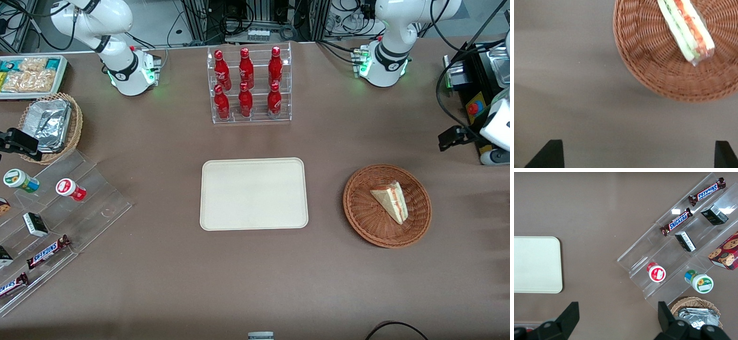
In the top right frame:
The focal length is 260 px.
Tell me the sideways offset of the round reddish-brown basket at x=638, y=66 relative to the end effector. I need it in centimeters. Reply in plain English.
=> The side-to-side move that centers the gripper on the round reddish-brown basket at x=638, y=66 is 2.6 cm to the left.
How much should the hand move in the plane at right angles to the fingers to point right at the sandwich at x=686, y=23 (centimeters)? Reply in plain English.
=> Pointing the fingers straight at the sandwich at x=686, y=23 calls for a shift of 5.5 cm to the right and 7.1 cm up.
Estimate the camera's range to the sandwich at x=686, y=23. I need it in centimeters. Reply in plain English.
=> Seen from the camera, the sandwich at x=686, y=23 lies at a depth of 41.3 cm.
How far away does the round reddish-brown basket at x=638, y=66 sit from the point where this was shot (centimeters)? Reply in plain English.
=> The round reddish-brown basket at x=638, y=66 is at a depth of 48.1 cm.
